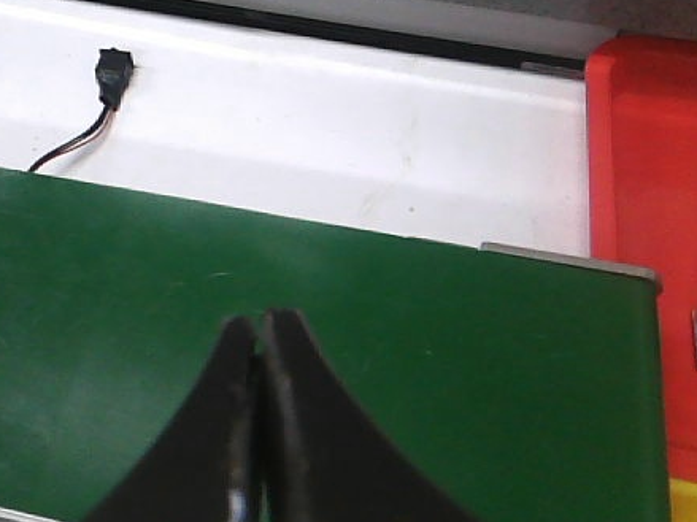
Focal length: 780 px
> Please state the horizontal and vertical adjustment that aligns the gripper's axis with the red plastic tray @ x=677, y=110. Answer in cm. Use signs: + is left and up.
(-25.2, -6.8)
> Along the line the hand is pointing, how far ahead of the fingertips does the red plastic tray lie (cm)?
36.5
